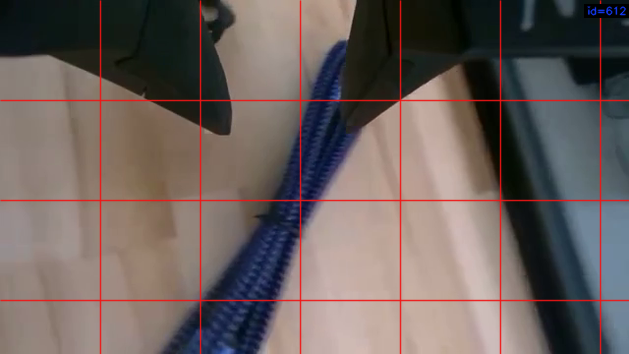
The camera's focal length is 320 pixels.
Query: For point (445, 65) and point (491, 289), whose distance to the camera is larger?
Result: point (491, 289)
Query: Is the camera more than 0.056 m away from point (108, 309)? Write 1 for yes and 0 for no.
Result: 1
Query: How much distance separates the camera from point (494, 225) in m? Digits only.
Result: 0.16
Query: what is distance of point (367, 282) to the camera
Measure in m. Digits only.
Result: 0.13
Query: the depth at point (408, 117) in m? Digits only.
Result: 0.15
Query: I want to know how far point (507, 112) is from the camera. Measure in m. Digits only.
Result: 0.16
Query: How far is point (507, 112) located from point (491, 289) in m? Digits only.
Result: 0.09
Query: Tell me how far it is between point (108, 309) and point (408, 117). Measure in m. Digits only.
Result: 0.14
